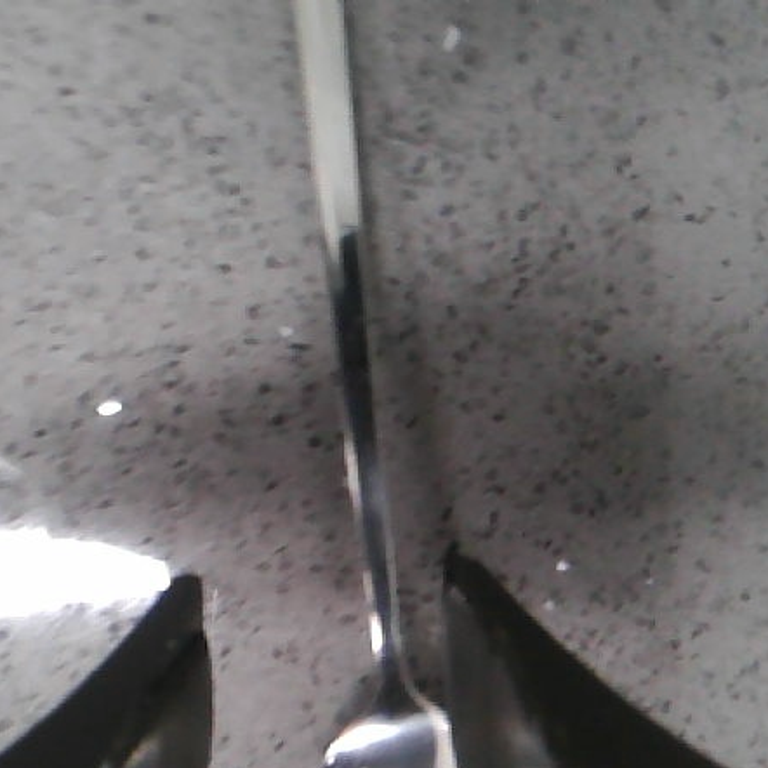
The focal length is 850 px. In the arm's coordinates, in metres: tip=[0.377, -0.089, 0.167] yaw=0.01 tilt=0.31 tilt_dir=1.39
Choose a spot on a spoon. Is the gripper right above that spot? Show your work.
Spoon: pixel (351, 400)
Going straight down, the gripper lands at: (313, 538)
Error right in the image ≈ 0.008 m
Error up in the image ≈ 0.028 m
Image right, in the arm's axes = (cos(yaw), sin(yaw)) = (cos(0.01), sin(0.01)) = (1.000, 0.010)
Image up, in the arm's axes = (-sin(yaw), cos(yaw)) = (-0.010, 1.000)
Move = error right · image right + error up · image up = 0.008 · (1.000, 0.010) + 0.028 · (-0.010, 1.000) = (0.008, 0.028) m
Target = tip + move = (0.377, -0.089) + (0.008, 0.028) = (0.385, -0.061) m
Distance to move = √(0.008² + 0.028²) = 0.029 m
Lined up (within 0.02 m)? 0.029 ≥ 0.02, so no
